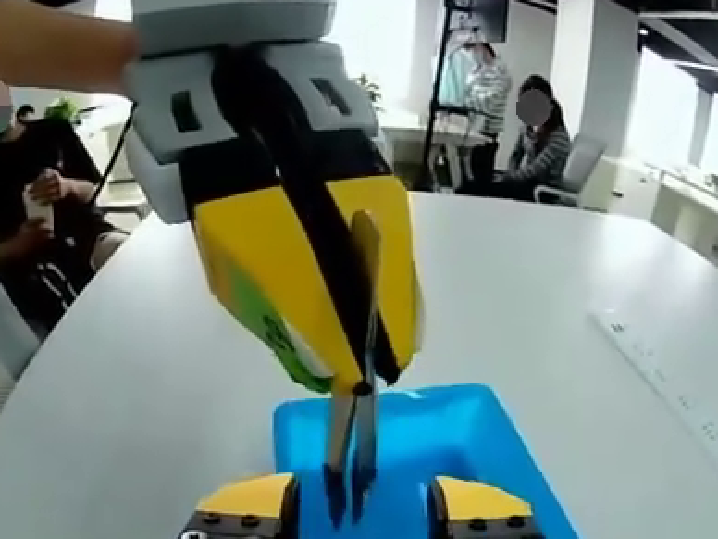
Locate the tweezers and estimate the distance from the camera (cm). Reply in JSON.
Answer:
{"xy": [350, 408], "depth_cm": 7.8}

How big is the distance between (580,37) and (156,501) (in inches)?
172.04

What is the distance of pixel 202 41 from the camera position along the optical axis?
116 mm

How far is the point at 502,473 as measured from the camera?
0.178 m

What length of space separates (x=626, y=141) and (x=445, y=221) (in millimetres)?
4098

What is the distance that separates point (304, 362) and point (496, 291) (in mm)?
386

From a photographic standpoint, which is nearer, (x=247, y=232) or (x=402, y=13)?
(x=247, y=232)

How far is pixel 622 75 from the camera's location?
2.975 meters

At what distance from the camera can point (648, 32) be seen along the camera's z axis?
9.824ft

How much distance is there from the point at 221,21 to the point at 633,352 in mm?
433

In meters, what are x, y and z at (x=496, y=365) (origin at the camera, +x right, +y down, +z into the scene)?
(0.115, 0.079, 0.306)

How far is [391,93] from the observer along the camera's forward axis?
12.327 ft

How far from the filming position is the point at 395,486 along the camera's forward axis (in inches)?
7.80

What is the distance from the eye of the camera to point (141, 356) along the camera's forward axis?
28.1 cm

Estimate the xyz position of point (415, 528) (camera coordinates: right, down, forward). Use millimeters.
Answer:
(30, 136, 173)

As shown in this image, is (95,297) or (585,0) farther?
(585,0)

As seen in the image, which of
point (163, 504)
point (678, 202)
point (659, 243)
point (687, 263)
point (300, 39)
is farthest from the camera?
point (678, 202)

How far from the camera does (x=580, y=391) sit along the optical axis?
0.278m
